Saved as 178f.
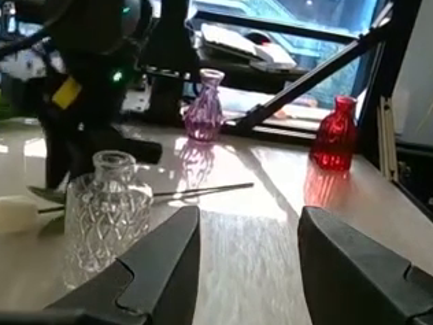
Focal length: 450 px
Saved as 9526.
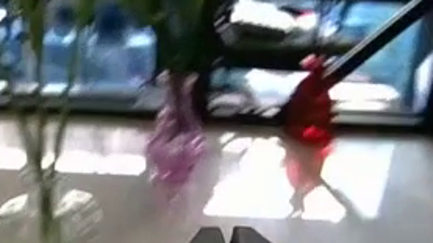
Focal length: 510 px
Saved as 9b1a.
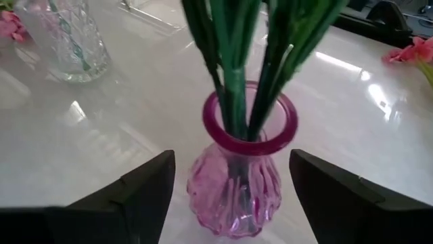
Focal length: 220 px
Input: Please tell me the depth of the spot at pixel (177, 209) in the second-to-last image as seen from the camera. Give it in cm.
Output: 48.6 centimeters
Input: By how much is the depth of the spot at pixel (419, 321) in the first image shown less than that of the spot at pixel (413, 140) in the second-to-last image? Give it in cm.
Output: 67.9 centimeters
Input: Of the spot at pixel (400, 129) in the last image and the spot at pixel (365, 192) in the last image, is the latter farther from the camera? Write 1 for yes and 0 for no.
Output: 0
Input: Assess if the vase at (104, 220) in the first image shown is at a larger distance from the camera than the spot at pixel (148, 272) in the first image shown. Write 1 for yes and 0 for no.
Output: 1
